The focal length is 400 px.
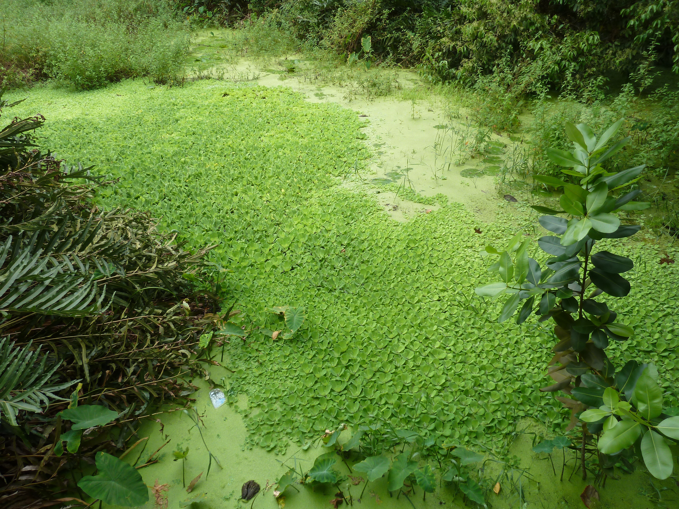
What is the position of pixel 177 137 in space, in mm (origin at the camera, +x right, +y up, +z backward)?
(-1711, 1239, -4262)

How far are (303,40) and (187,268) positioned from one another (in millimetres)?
6721

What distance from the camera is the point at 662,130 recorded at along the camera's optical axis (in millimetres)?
3238

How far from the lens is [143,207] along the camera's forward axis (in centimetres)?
313

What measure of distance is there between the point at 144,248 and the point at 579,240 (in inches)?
81.0

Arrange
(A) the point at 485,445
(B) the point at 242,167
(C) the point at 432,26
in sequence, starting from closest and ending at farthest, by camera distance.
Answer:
(A) the point at 485,445
(B) the point at 242,167
(C) the point at 432,26

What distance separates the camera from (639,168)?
3.90 ft

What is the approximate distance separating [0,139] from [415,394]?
7.57 feet

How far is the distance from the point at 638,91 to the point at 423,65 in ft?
8.96

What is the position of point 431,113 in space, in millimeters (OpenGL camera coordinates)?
(1119, 1713, -4898)

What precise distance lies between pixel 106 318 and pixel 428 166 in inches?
118

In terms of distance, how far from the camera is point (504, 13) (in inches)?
199

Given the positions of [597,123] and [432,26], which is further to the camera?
[432,26]

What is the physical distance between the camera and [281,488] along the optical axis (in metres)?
1.53

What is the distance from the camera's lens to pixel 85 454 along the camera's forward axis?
5.23 feet

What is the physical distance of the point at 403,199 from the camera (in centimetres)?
335

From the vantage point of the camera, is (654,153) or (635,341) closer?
(635,341)

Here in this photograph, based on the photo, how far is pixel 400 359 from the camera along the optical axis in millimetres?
2029

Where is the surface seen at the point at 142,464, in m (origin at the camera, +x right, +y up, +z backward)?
(-0.79, -0.85, -1.63)

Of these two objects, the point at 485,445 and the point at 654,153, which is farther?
the point at 654,153

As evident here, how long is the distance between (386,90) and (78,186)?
14.0ft

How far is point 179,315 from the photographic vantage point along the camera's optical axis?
7.11 ft

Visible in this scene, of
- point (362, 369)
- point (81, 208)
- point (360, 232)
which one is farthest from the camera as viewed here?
point (360, 232)
